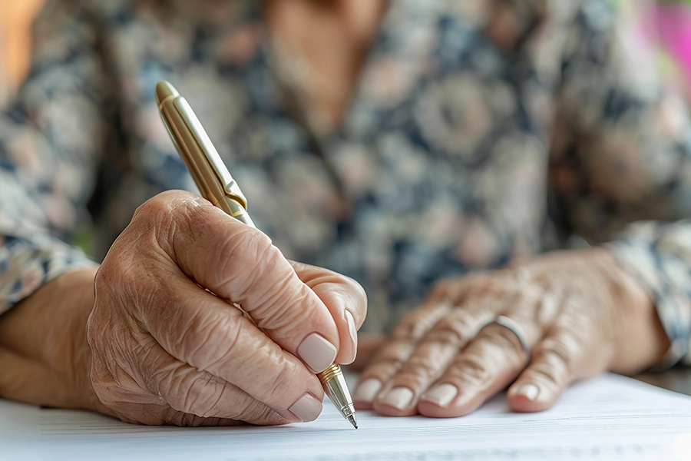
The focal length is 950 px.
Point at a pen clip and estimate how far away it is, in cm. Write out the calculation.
Position in the image: (209, 151)
Edge pixels: (176, 97), (246, 210)
Apparent size = √((246 − 176)² + (210 − 97)²) = 133 px
Actual size ≈ 4.4 cm
Depth = focal length × actual size ÷ apparent size = 950 × 4.4 ÷ 133 = 31.4 cm
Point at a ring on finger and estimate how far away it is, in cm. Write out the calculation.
Position in the image: (516, 333)
Edge pixels: (500, 315), (531, 355)
Apparent size = √((531 − 500)² + (355 − 315)²) = 51 px
Actual size ≈ 2.0 cm
Depth = focal length × actual size ÷ apparent size = 950 × 2.0 ÷ 51 = 37.3 cm
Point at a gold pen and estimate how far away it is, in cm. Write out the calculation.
Position in the image: (226, 201)
Edge pixels: (159, 84), (355, 426)
Apparent size = √((355 − 159)² + (426 − 84)²) = 394 px
Actual size ≈ 13.1 cm
Depth = focal length × actual size ÷ apparent size = 950 × 13.1 ÷ 394 = 31.6 cm
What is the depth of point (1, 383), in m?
0.363
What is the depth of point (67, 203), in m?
0.509
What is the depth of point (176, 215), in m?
0.302
